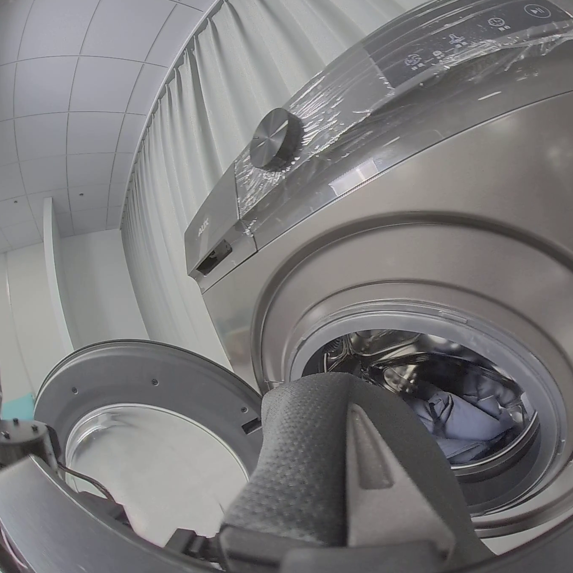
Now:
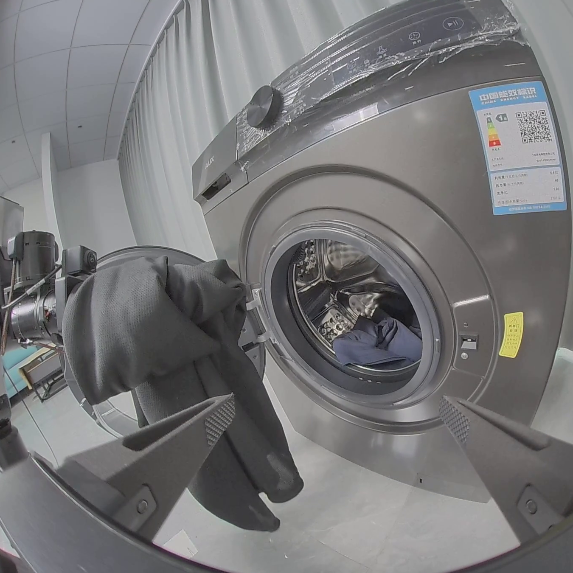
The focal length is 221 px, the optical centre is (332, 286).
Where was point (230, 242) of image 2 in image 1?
[238, 332]
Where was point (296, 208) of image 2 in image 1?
[336, 284]
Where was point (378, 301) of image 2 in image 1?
[419, 371]
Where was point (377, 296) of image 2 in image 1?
[418, 366]
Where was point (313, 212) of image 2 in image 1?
[366, 288]
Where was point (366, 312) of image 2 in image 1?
[403, 385]
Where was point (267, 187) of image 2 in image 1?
[287, 256]
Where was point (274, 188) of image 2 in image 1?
[298, 256]
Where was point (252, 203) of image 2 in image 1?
[265, 279]
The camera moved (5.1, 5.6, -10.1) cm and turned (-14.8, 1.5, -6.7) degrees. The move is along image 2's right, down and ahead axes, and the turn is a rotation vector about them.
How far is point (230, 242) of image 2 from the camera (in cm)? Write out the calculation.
Match in image 1: (238, 332)
Lens distortion: too large to triangulate
Estimated depth ≈ 41.8 cm
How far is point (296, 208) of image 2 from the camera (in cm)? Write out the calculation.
Match in image 1: (336, 284)
Lens distortion: small
Without the rotation = (336, 284) rotated by (14.8, -1.5, 6.7) degrees = (334, 226)
Shift in x = 334 - 296 = 38 px
Pixels from centre = 334 - 332 = 2 px
Depth = (focal length × move right - pixels from centre × move ahead) / shift = (221 × 5.1 - 2 × (-10.1)) / 38 = (1127.1 - (-20.2)) / 38 = 1147.3 / 38 = 30.2 cm
